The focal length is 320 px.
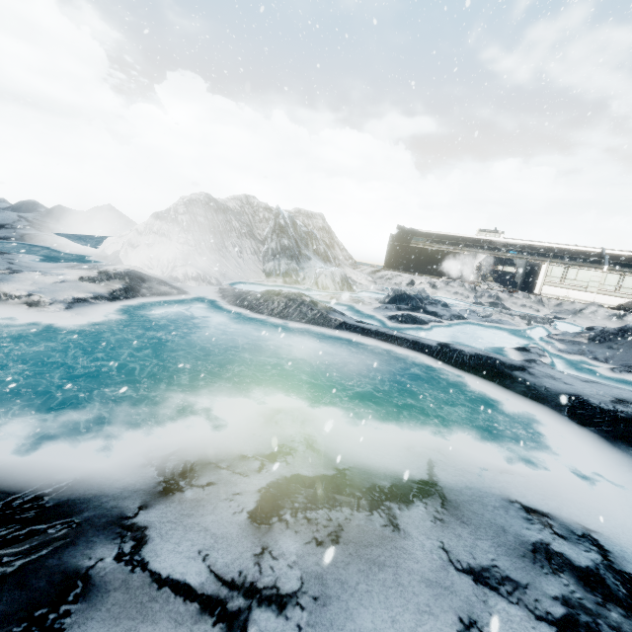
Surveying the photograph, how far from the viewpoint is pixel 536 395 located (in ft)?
26.8

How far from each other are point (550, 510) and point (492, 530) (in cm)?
145

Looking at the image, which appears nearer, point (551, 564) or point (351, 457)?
point (551, 564)

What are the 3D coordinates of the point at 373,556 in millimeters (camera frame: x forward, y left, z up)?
(3131, -572, -2382)

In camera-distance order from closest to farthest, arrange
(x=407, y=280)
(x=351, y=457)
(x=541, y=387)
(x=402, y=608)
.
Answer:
(x=402, y=608)
(x=351, y=457)
(x=541, y=387)
(x=407, y=280)

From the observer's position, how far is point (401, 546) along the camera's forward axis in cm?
329

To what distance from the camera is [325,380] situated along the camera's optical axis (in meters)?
8.18

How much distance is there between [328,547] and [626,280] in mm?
32732

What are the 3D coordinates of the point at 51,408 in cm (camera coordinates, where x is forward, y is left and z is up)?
(558, 466, -163)

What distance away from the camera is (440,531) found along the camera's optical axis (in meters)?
3.57

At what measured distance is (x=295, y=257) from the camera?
76.9 feet

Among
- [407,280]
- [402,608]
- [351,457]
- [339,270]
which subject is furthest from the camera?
[407,280]

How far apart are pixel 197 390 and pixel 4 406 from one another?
3.12m

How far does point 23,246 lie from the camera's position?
22016mm

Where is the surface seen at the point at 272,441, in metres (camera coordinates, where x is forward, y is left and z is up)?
(5.04, 0.70, -2.01)

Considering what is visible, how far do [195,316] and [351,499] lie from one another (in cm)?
975

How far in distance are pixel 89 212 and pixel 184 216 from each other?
3510 centimetres

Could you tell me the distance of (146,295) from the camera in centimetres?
1269

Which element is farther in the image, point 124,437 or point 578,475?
point 578,475

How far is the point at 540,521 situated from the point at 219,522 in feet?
13.3

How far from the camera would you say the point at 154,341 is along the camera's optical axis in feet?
29.6

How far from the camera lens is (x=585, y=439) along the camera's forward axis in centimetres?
661

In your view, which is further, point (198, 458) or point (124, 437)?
point (124, 437)
